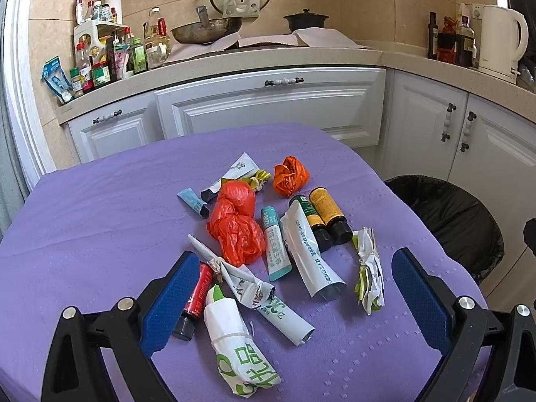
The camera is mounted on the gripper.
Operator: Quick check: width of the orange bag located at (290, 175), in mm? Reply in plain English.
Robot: A grasp on the orange bag located at (290, 175) requires a jaw opening of about 49 mm.
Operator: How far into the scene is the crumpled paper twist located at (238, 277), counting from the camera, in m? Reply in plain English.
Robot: Seen from the camera, the crumpled paper twist located at (238, 277) lies at a depth of 0.18 m.
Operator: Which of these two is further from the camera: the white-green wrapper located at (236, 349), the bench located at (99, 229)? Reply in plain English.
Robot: Between the white-green wrapper located at (236, 349) and the bench located at (99, 229), the object deeper in the scene is the bench.
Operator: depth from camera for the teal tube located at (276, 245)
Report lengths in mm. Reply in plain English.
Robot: Seen from the camera, the teal tube located at (276, 245) lies at a depth of 218 mm.
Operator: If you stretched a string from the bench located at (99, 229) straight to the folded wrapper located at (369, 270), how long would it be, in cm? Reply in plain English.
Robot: The folded wrapper located at (369, 270) lies at a distance from the bench located at (99, 229) of about 35 cm.
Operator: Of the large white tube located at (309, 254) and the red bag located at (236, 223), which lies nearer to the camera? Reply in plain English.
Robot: Of the large white tube located at (309, 254) and the red bag located at (236, 223), the camera is closer to the large white tube.
